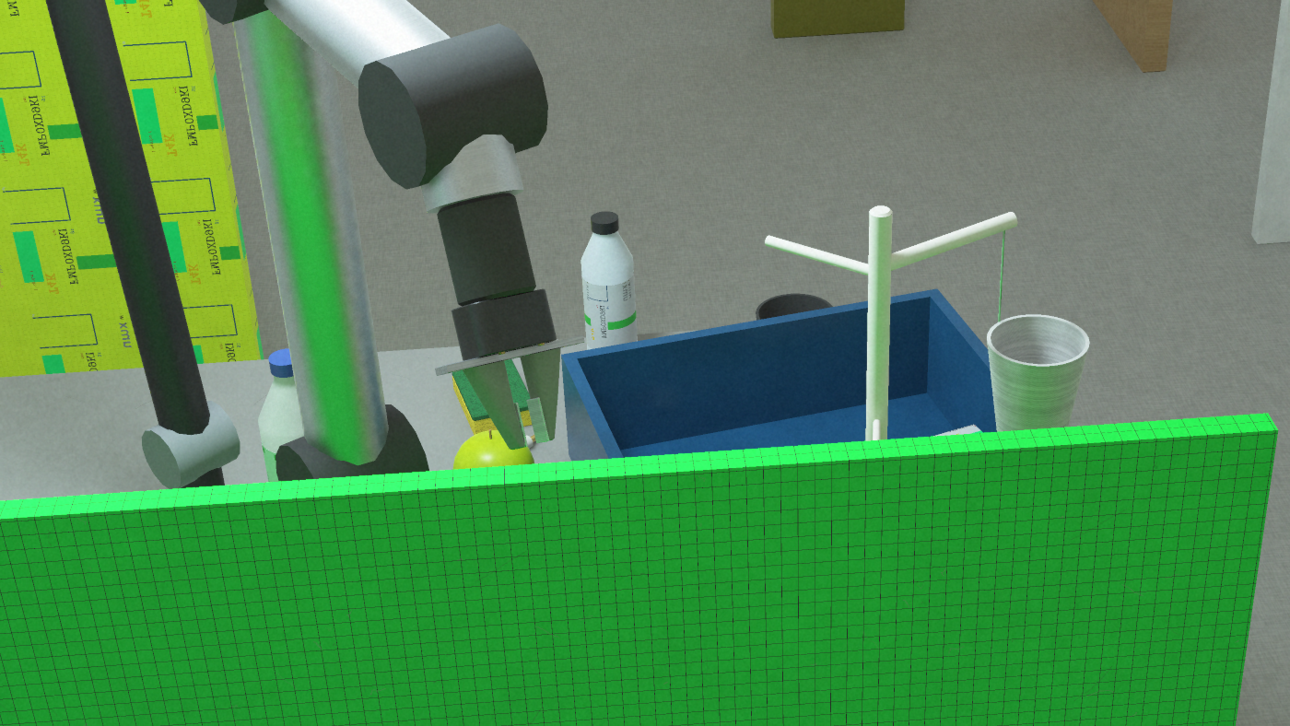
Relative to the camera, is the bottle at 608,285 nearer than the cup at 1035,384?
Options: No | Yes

No

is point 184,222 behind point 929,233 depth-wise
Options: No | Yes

No

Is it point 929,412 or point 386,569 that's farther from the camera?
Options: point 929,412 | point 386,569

point 929,412

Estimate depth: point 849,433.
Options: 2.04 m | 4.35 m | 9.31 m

2.04 m

